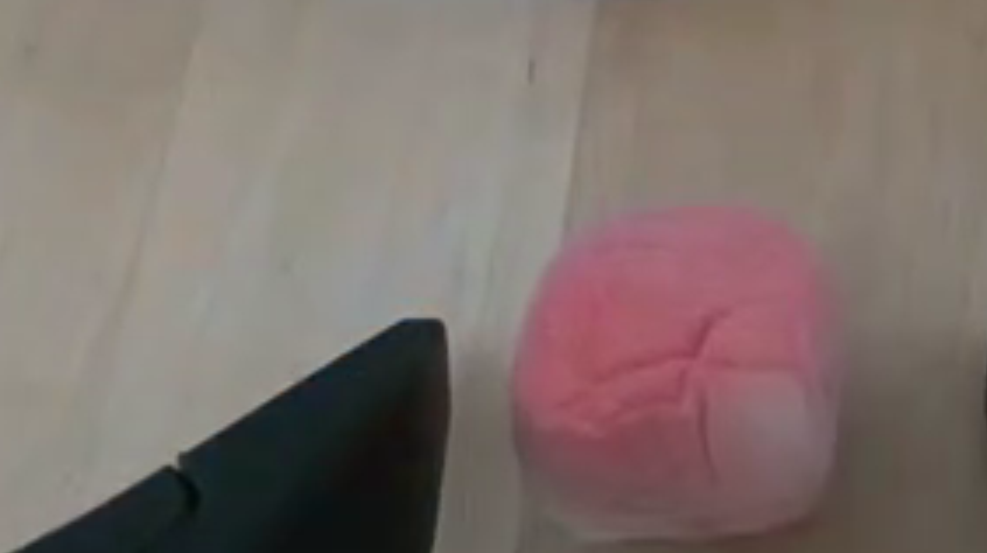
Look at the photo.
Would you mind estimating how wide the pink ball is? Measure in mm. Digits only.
26
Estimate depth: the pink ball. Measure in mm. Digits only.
89
